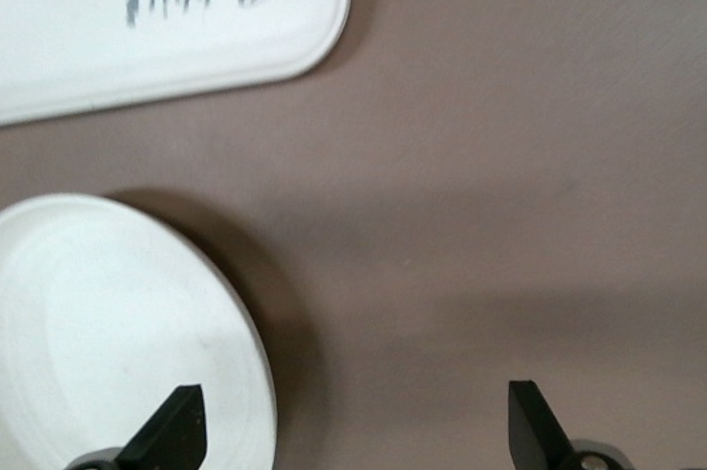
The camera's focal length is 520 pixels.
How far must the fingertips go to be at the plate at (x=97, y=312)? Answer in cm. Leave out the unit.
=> 18.2
